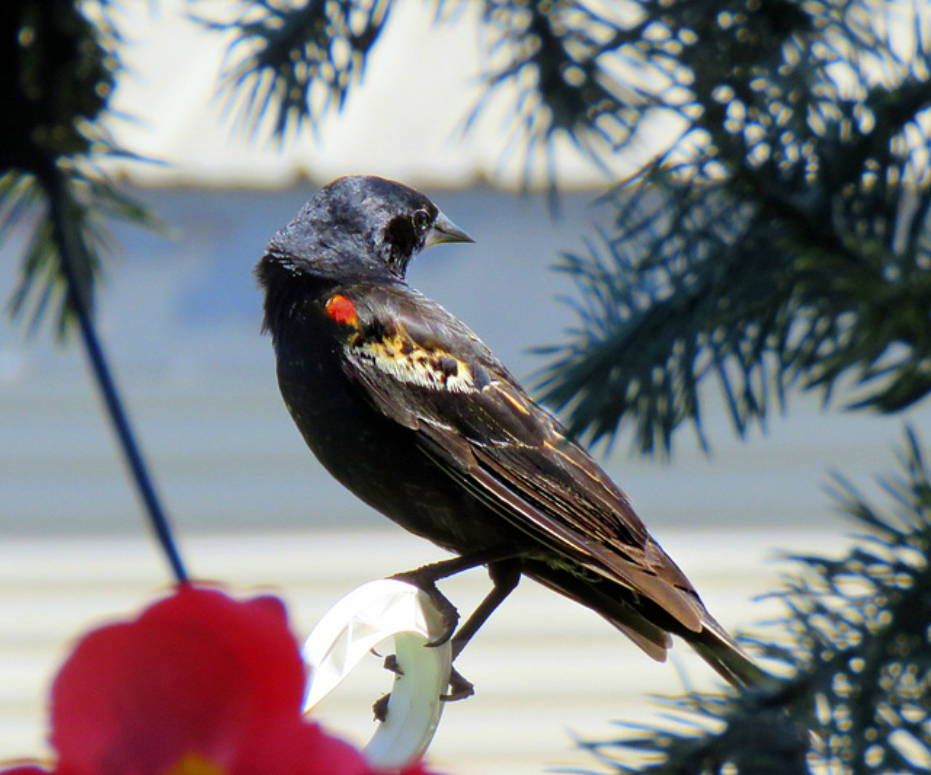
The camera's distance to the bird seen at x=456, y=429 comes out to 59.7 centimeters.
